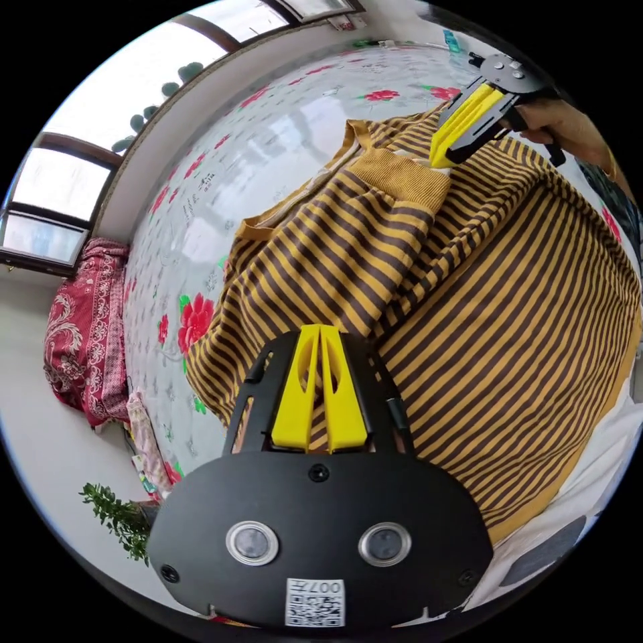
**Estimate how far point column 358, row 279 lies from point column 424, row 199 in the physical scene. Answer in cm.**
The actual distance between point column 424, row 199 and point column 358, row 279 is close to 9.4 centimeters.

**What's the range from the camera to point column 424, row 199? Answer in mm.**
Point column 424, row 199 has a depth from the camera of 125 millimeters.

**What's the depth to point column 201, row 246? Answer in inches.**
The distance between the lens and point column 201, row 246 is 12.4 inches.

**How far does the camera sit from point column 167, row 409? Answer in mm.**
Along the camera's viewing axis, point column 167, row 409 is 331 millimeters out.

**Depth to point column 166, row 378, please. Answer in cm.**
Along the camera's viewing axis, point column 166, row 378 is 33.7 centimeters out.

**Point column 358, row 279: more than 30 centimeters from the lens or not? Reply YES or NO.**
NO.

